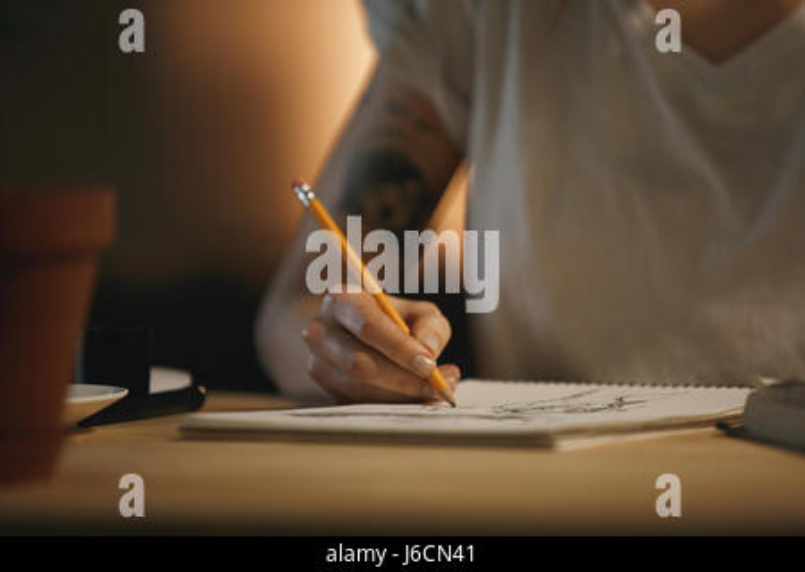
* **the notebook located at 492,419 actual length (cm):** 30
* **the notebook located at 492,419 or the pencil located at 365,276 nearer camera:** notebook
